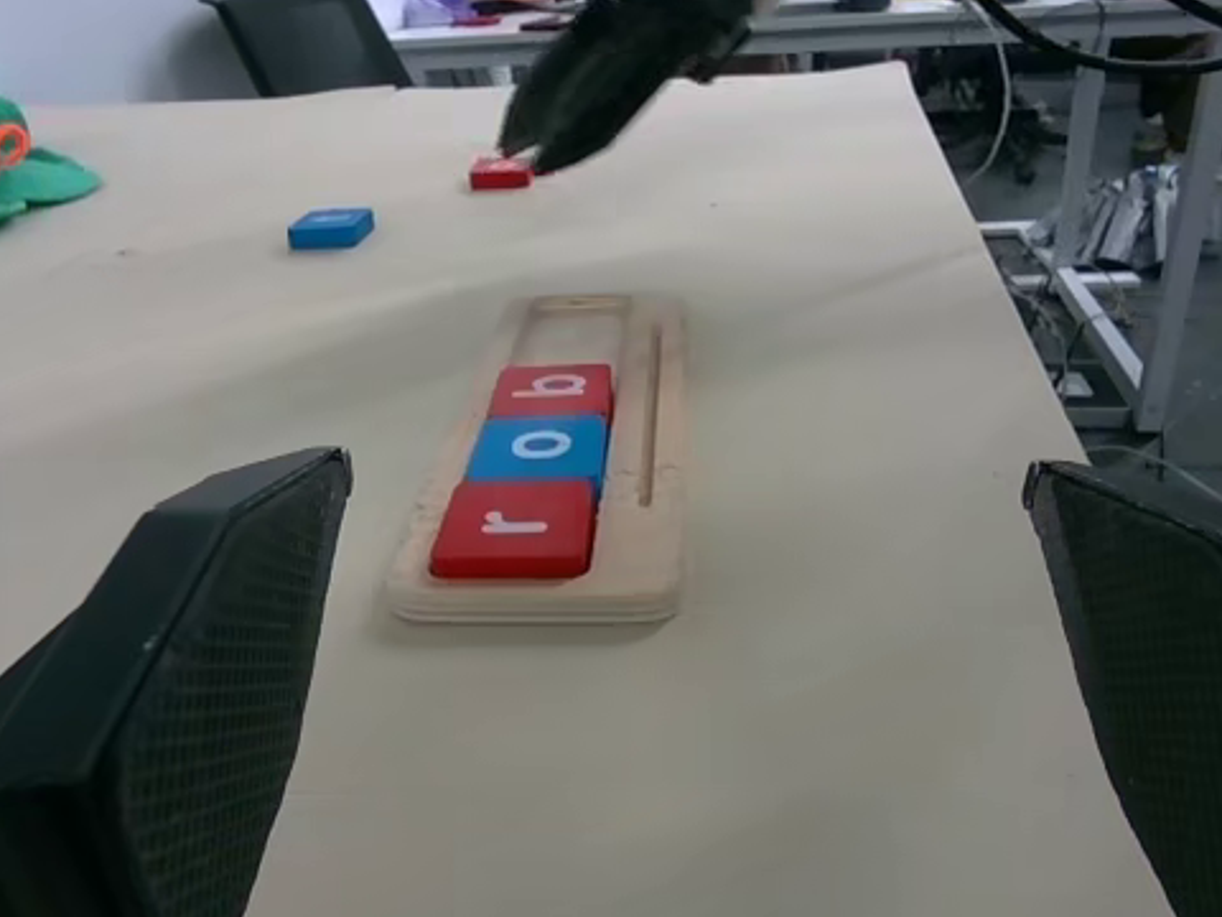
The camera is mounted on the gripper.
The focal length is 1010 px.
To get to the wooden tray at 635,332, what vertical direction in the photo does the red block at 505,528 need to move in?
Up

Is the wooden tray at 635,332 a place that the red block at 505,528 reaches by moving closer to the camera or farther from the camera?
Farther

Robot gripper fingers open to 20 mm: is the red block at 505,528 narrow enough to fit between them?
Nope

